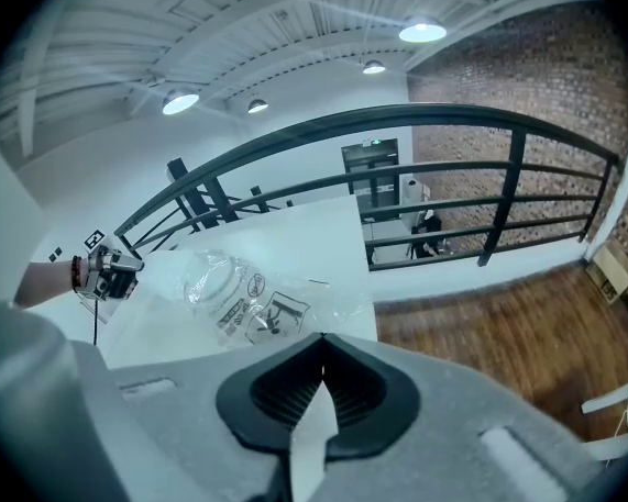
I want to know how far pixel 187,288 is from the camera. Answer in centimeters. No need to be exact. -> 32
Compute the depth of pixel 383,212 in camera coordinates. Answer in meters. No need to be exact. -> 0.70
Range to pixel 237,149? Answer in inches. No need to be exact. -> 23
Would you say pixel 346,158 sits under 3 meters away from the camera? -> nope
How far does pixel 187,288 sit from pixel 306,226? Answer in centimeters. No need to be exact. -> 30
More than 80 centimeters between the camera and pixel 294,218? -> nope
